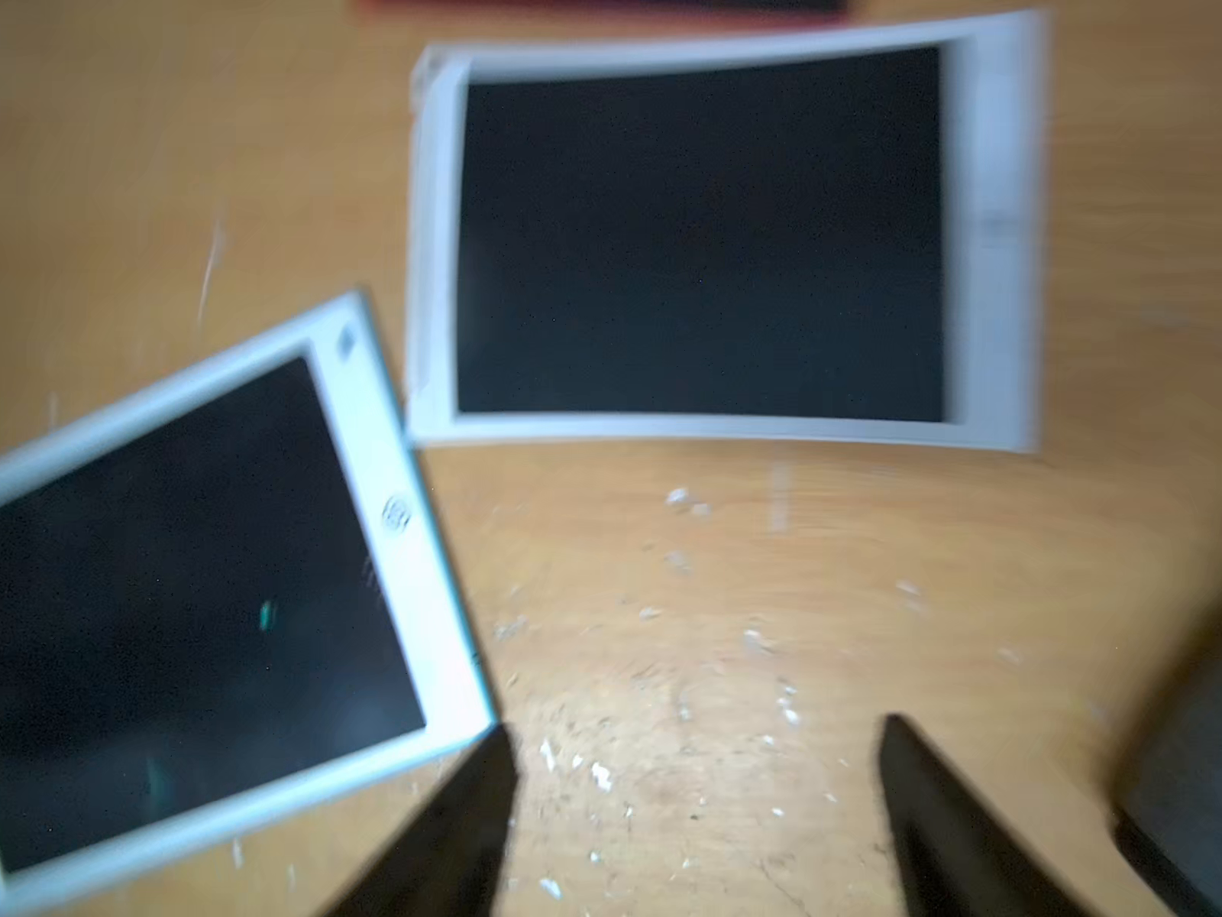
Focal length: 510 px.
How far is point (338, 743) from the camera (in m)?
0.226
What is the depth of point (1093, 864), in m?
0.193
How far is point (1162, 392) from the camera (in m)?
0.195
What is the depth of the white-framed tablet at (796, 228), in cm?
21.3
